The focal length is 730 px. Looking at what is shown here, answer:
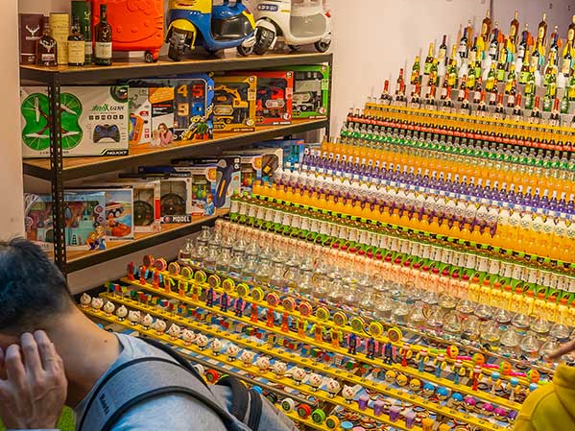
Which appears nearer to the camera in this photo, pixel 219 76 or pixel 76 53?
pixel 76 53

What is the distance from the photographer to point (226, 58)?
5.49 metres

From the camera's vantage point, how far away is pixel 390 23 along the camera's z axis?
7.94 m

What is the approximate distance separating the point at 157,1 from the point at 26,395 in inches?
159

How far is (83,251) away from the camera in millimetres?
4892

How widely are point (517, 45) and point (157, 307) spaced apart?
410 centimetres

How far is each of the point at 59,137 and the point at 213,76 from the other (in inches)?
67.5

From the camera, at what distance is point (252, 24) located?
5.60 m

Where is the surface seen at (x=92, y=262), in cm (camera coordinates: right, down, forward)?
(-120, 28, 486)

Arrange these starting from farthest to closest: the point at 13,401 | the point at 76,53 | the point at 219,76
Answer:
1. the point at 219,76
2. the point at 76,53
3. the point at 13,401

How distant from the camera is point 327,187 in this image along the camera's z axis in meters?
4.60

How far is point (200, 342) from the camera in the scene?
380 centimetres

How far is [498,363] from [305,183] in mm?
1884

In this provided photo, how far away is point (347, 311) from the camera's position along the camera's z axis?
3774 mm

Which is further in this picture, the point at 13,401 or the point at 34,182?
the point at 34,182

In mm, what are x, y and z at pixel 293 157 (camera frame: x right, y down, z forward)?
(64, -440, 5424)

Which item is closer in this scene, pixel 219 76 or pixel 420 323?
pixel 420 323

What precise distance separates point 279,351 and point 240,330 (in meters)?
0.32

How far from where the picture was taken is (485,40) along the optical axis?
6429mm

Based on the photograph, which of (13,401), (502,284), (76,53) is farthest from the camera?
(76,53)

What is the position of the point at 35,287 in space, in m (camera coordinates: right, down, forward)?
(-0.41, 0.11, 1.29)

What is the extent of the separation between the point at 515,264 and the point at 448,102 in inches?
107

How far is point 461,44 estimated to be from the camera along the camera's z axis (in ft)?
21.6
